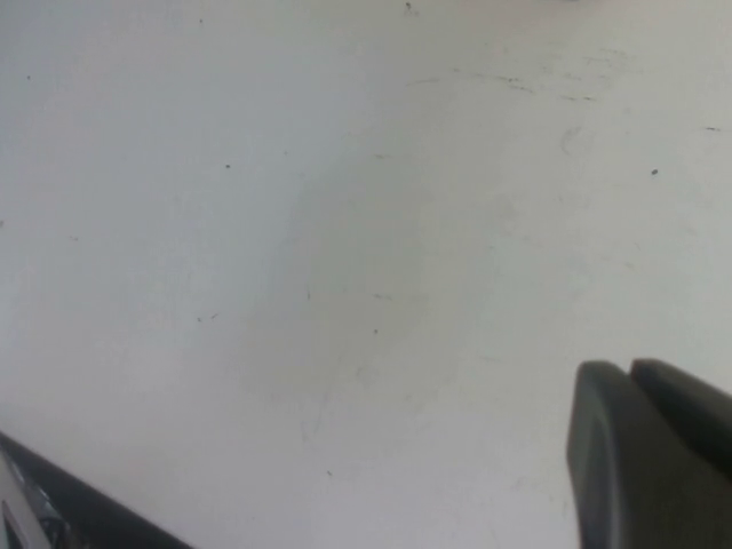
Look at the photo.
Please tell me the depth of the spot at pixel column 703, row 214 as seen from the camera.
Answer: The range from the camera to the spot at pixel column 703, row 214 is 412 mm.
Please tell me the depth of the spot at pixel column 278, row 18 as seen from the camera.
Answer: The range from the camera to the spot at pixel column 278, row 18 is 560 mm.
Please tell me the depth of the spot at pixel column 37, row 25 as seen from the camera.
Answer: The range from the camera to the spot at pixel column 37, row 25 is 628 mm.
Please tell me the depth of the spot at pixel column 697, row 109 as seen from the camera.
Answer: The range from the camera to the spot at pixel column 697, row 109 is 446 mm.
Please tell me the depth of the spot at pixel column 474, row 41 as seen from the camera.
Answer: The range from the camera to the spot at pixel column 474, row 41 is 506 mm.
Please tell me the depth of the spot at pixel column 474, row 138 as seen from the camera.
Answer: The range from the camera to the spot at pixel column 474, row 138 is 472 mm.
